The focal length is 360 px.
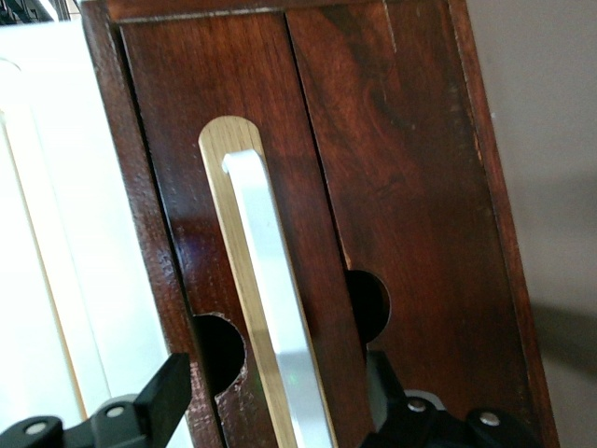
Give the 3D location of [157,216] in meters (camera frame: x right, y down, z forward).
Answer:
(-0.067, -0.006, 0.169)

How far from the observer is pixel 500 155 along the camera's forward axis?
0.706 ft

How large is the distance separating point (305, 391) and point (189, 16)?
0.181 metres

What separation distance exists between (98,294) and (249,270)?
0.069 m

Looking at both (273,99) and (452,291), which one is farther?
(452,291)

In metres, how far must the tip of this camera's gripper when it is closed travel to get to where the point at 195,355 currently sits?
0.041

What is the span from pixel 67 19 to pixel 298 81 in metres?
0.107

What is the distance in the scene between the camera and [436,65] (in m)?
0.205

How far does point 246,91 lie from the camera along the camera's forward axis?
0.179 meters

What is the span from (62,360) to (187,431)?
0.066 m

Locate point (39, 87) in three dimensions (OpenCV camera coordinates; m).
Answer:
(-0.115, -0.062, 0.158)

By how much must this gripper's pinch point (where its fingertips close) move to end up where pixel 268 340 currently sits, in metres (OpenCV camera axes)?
(-0.004, 0.002, 0.013)

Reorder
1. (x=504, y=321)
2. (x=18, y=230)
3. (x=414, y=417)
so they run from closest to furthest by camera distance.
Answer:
(x=414, y=417)
(x=18, y=230)
(x=504, y=321)

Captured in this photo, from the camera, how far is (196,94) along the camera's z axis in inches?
6.81

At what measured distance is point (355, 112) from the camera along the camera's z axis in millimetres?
193

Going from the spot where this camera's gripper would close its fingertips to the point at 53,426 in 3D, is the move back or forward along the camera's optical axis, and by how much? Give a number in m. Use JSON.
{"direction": "back", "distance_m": 0.066}

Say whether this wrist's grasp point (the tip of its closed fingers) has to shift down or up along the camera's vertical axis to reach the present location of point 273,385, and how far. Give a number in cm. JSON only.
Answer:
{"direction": "down", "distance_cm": 2.5}

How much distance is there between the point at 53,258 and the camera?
6.29 inches

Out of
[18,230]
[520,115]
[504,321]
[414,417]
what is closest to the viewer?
[414,417]

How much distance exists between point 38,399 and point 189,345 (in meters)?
0.067

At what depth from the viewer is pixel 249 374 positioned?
0.180 m

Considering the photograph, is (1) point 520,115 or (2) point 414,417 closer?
(2) point 414,417

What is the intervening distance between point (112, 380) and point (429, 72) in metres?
0.229

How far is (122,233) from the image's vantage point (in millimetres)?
166

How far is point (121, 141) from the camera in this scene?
0.165 meters

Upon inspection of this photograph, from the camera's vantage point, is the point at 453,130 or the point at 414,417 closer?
the point at 414,417

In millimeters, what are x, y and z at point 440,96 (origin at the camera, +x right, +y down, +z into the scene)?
(80, -76, 206)
